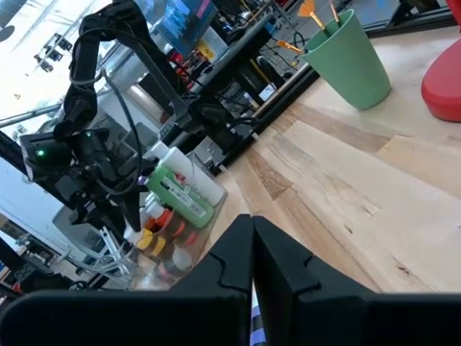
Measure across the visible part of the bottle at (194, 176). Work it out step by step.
Actual size ≈ 16.8 cm
Opposite edges: (154, 144), (221, 199)
Size in the image = √((221 - 154)² + (199 - 144)²) = 87 px
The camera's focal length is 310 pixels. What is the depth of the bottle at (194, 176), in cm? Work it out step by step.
Depth = focal length × actual size / size in the image = 310 × 16.8 / 87 = 59.9 cm
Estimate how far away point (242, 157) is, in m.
0.718
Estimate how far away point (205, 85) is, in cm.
113.6
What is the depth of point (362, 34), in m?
0.406
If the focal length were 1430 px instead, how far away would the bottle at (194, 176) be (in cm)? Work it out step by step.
Depth = focal length × actual size / size in the image = 1430 × 16.8 / 87 = 276.1 cm
